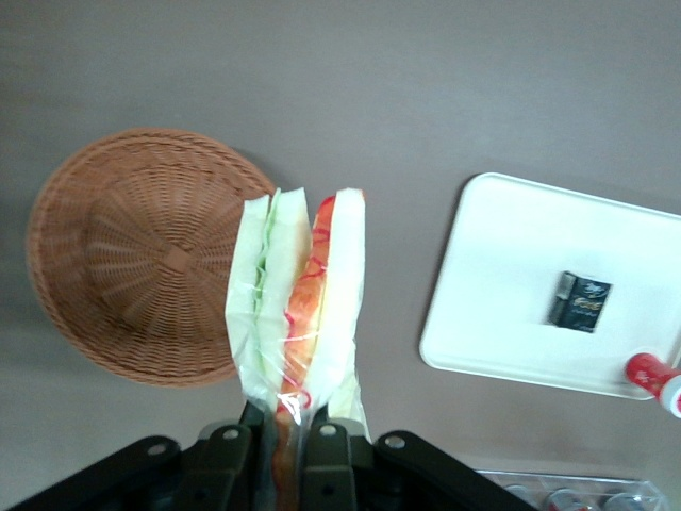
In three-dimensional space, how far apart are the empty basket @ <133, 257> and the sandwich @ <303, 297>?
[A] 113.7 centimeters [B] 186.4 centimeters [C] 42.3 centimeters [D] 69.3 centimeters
[C] 42.3 centimeters

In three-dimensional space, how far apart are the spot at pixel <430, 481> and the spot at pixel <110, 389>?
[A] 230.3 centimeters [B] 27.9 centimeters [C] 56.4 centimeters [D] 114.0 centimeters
[C] 56.4 centimeters

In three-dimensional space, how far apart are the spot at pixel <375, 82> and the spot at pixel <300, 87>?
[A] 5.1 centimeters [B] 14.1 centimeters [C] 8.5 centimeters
[C] 8.5 centimeters

